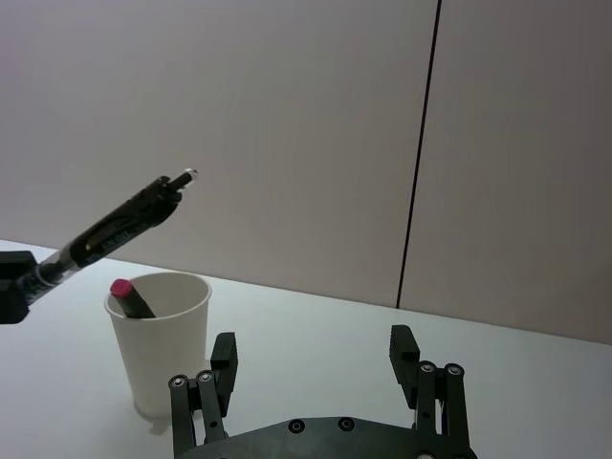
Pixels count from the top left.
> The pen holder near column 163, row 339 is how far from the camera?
Around 0.302 metres.
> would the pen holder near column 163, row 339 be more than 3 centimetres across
Yes.
